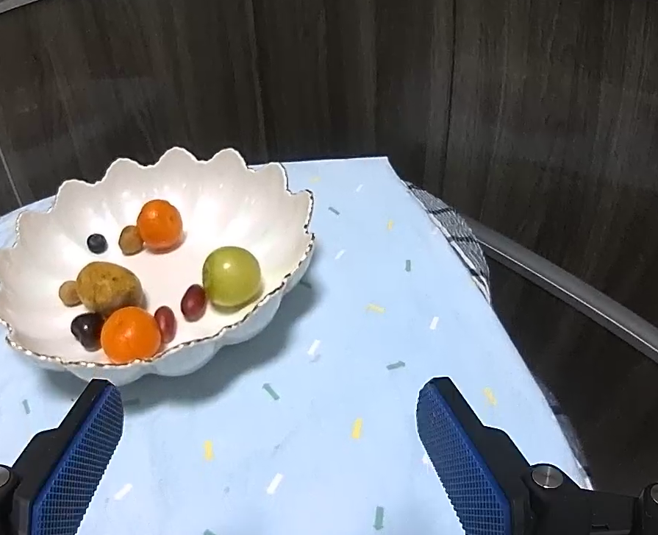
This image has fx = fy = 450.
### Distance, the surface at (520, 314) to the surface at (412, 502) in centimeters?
36 centimetres

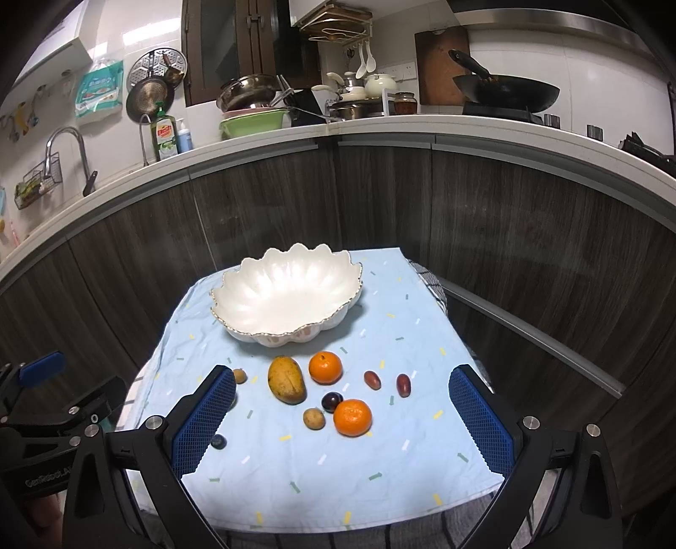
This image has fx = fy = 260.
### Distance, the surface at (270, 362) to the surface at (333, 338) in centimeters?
11 centimetres

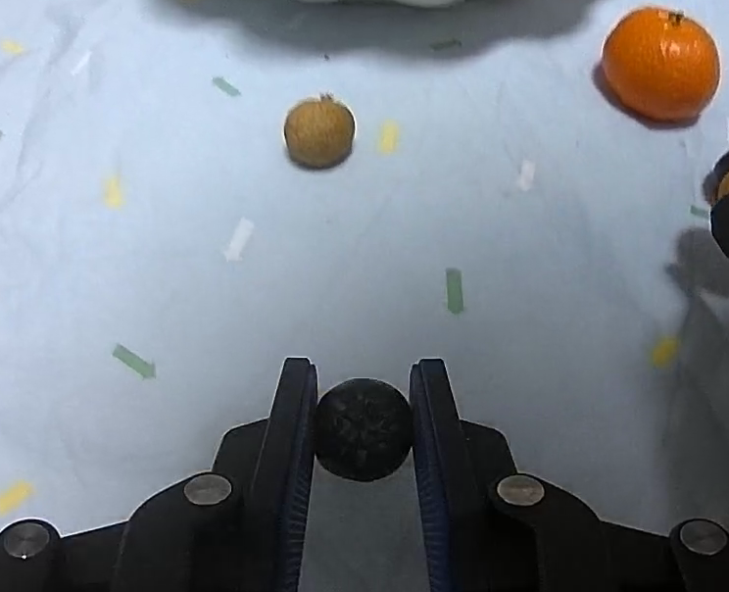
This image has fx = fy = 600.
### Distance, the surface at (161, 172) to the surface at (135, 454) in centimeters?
10 centimetres

